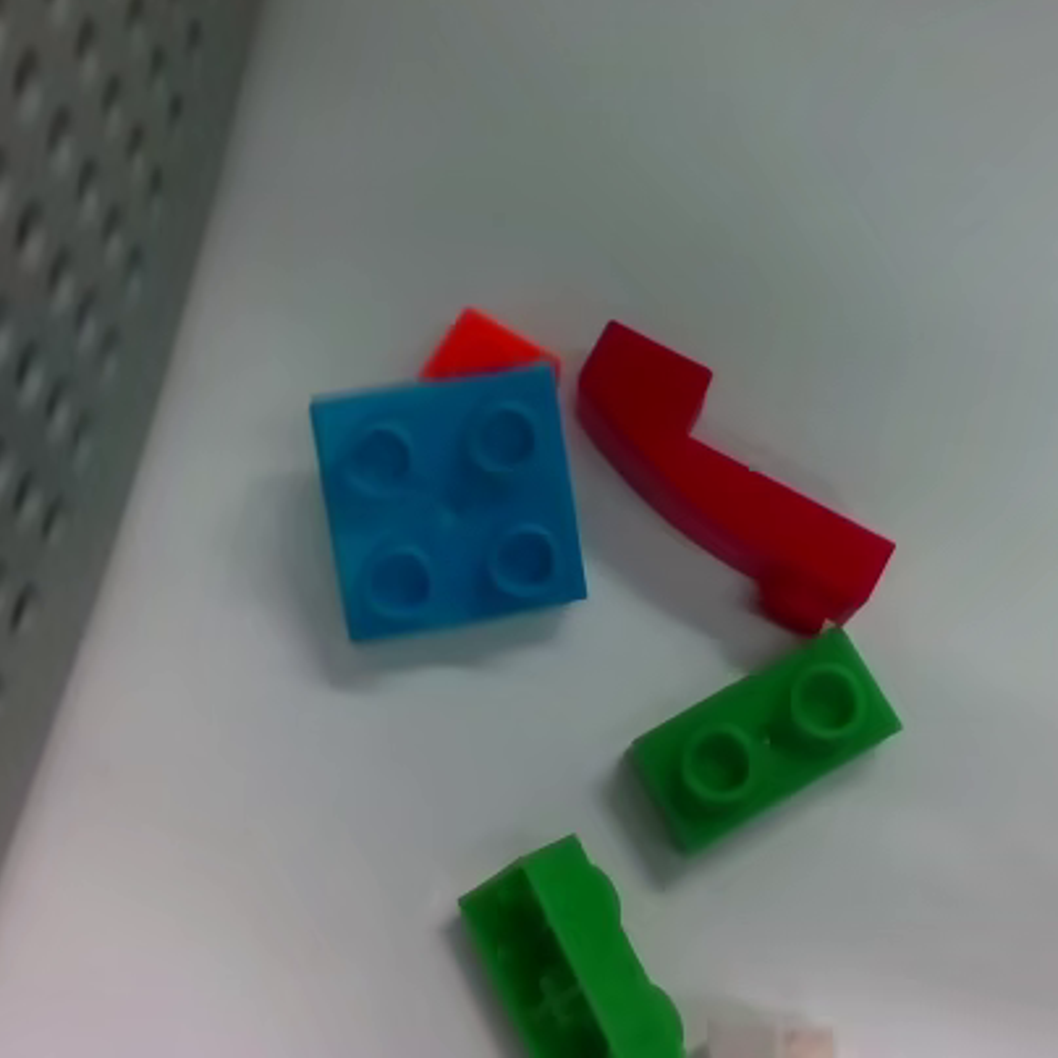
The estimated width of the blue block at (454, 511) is 3.0 centimetres.
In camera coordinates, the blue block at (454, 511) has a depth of 19.8 centimetres.
